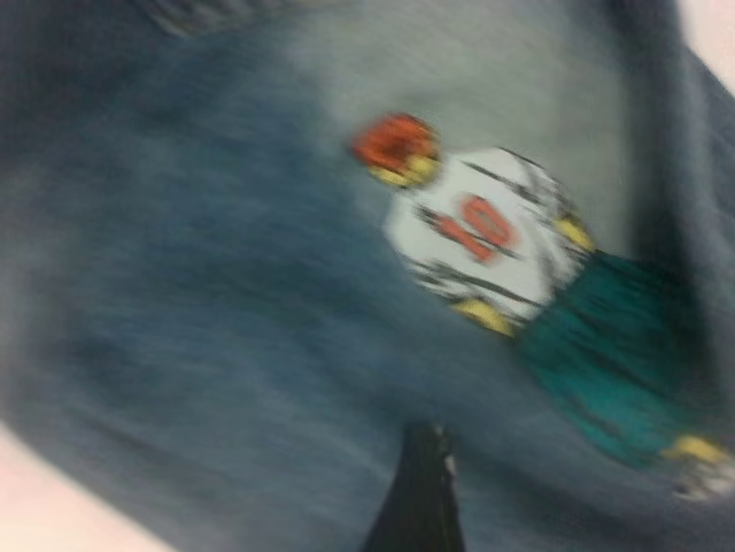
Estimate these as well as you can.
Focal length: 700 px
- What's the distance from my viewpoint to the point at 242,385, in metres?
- 0.224 m
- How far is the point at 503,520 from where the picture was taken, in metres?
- 0.219 m
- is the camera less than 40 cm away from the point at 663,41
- Yes
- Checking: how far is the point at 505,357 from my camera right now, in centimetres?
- 22.6 cm
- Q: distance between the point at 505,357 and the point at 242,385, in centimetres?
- 8.5 cm
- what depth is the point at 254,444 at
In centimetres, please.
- 22.2 cm
